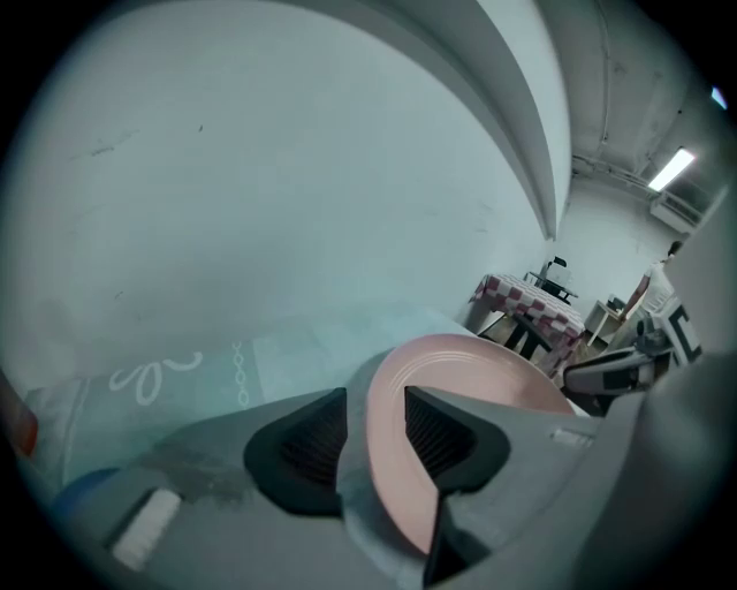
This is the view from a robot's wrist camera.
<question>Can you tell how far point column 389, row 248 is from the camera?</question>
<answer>Its depth is about 41.5 cm.</answer>
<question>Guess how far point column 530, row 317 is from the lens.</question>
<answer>About 74.3 cm.</answer>
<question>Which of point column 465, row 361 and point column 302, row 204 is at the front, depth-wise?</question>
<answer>Going with point column 465, row 361.</answer>
